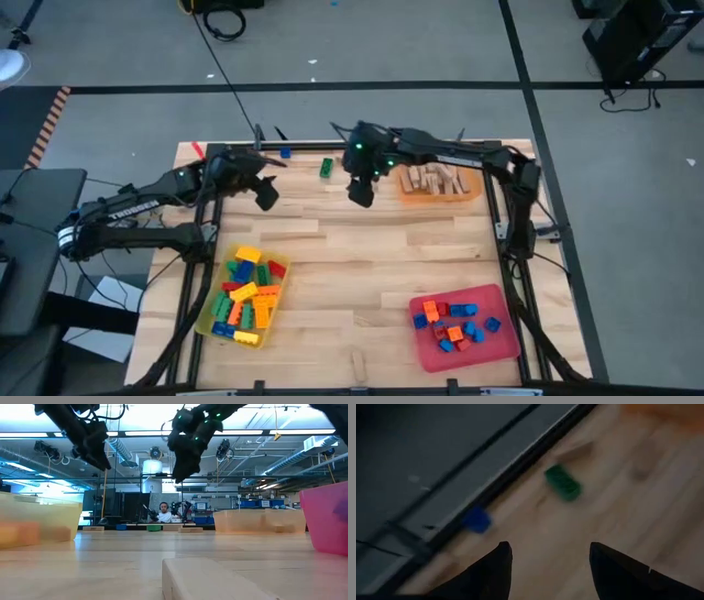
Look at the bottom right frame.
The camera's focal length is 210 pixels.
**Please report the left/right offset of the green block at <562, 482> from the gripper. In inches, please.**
right 1.3

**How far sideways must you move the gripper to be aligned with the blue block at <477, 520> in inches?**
left 3.9

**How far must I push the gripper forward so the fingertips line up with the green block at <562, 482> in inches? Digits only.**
9.4

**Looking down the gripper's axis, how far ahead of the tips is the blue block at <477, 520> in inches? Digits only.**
8.3

